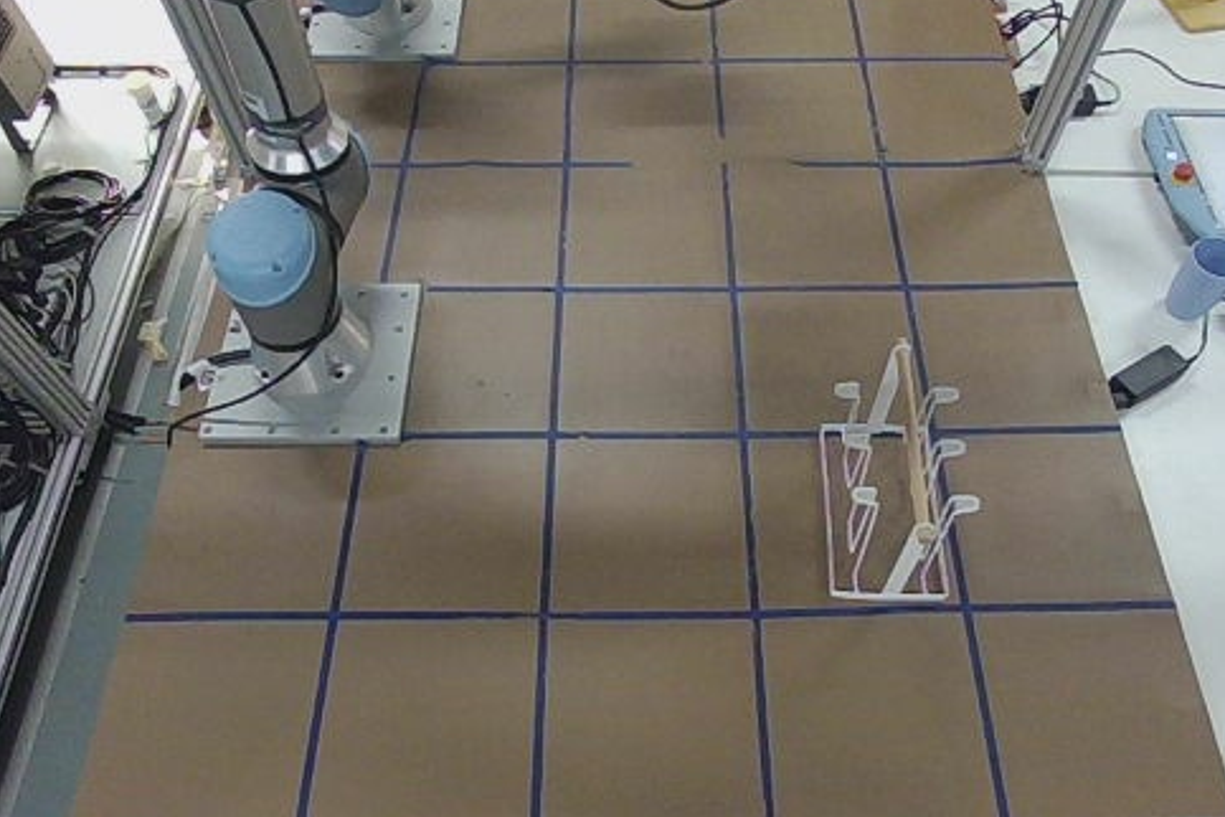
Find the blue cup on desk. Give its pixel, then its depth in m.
(1211, 267), 1.307 m
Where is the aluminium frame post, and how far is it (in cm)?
(1074, 79), 126.4 cm
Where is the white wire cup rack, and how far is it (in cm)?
(886, 523), 111.7 cm
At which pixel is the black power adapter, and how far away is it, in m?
(1165, 366), 1.303 m
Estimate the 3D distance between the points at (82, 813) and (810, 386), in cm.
95.3
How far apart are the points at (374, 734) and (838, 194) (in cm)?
98.7
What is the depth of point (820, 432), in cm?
118.1
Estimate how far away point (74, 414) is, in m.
1.950
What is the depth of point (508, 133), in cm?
145.6
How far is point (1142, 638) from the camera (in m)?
1.042
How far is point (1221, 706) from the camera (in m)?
1.081
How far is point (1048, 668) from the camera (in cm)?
102.7
